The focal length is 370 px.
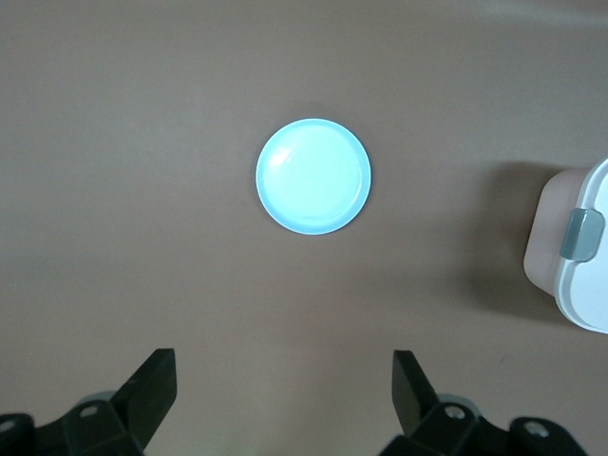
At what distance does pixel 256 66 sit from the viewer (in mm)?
593

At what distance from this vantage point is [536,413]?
654 mm

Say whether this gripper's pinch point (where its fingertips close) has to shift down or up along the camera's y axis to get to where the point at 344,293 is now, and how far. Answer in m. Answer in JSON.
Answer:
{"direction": "down", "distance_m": 0.043}

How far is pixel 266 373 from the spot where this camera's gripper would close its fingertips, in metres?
0.540

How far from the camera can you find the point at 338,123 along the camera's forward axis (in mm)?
600

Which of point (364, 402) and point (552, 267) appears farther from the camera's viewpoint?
point (364, 402)

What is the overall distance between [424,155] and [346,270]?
230 mm

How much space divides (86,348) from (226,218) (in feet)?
1.182

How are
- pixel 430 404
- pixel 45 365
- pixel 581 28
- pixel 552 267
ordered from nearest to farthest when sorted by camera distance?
pixel 430 404, pixel 552 267, pixel 581 28, pixel 45 365

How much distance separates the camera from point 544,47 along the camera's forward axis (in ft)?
1.869

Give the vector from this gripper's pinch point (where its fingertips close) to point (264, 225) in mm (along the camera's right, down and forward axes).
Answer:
(-62, -73, 464)

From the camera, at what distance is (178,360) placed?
66.8 centimetres

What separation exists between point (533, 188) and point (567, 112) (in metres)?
0.128

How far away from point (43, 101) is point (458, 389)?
87.4cm

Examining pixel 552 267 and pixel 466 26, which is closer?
pixel 552 267

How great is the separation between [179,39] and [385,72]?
33.8 centimetres

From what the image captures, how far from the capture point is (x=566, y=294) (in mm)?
468

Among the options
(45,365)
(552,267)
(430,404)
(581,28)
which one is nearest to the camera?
(430,404)

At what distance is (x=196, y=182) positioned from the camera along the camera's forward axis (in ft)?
2.044

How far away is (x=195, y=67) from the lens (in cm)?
59.7

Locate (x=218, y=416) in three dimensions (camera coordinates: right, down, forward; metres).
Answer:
(-0.166, 0.343, 0.681)

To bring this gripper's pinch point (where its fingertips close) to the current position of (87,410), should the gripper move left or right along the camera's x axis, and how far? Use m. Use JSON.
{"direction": "left", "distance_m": 0.052}

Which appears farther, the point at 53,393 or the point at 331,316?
the point at 53,393

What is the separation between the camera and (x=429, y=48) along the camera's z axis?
1.896 feet

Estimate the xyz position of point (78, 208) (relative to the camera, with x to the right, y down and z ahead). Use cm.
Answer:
(-39.9, -4.1, 63.7)

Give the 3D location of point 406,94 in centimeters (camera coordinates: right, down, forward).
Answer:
(15.9, -22.1, 58.9)

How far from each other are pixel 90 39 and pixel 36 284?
0.436 meters
